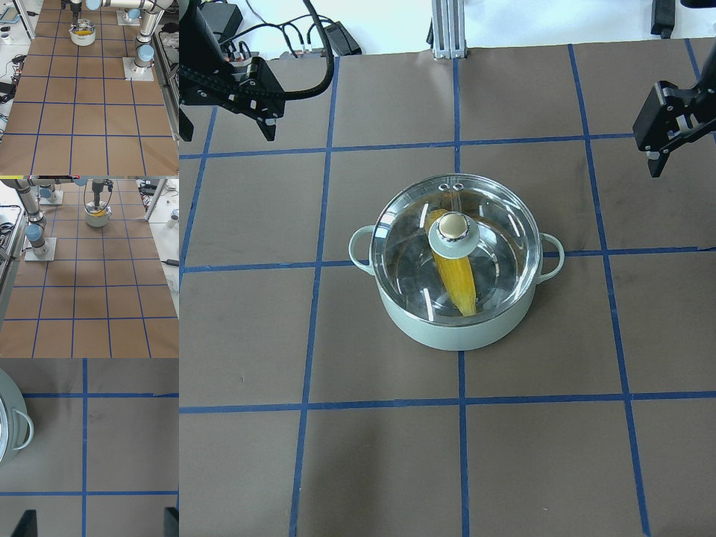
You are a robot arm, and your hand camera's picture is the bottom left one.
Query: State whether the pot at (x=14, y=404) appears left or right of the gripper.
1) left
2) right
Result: 1)
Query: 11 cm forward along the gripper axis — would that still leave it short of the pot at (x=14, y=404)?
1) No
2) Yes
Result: 2)
